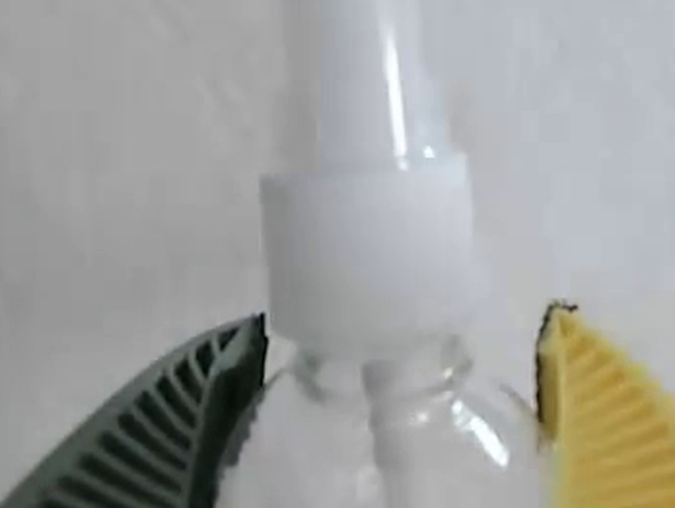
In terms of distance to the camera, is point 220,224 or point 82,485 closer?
point 82,485

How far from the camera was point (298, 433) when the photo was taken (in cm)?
10.5

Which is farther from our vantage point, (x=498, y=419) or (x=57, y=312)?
(x=57, y=312)

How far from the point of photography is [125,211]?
18.1 cm

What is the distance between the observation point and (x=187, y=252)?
180 millimetres

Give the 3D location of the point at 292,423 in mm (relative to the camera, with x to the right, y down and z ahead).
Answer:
(-5, 20, 106)

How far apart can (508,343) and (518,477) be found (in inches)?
3.35

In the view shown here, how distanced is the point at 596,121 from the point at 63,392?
130mm

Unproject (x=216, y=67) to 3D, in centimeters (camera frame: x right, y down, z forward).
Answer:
(-2.7, -4.1, 19.1)

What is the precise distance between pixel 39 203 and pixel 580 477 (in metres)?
0.125

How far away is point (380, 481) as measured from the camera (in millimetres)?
101

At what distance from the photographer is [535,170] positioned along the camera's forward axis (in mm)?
196

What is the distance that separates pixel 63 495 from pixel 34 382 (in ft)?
0.280

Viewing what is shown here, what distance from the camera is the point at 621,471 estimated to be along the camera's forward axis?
0.314 ft

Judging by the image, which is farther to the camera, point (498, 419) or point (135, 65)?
point (135, 65)

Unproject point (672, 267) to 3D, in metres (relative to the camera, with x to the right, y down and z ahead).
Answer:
(0.075, 0.003, 0.198)

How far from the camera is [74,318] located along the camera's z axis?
0.175 m

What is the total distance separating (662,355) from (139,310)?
112 mm

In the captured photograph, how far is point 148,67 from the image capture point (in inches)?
7.41

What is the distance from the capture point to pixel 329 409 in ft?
0.342

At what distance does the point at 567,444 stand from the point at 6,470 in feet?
0.371
